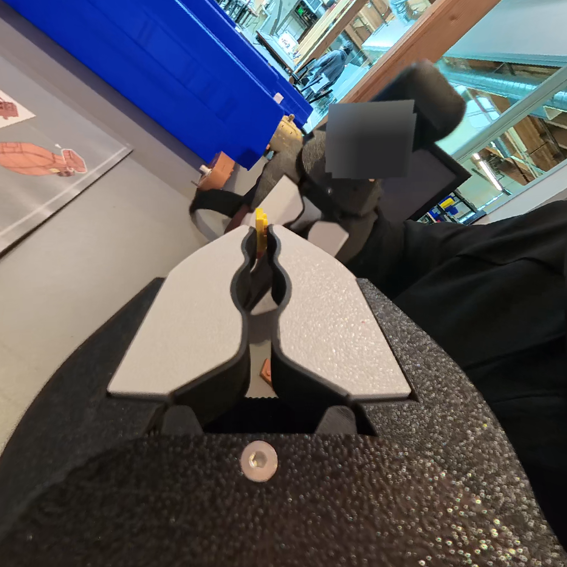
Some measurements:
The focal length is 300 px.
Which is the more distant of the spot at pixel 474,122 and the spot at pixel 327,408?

spot at pixel 474,122

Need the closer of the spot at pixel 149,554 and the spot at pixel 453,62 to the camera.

spot at pixel 149,554

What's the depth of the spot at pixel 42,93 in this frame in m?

0.199

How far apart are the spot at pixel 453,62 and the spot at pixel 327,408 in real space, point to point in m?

5.996

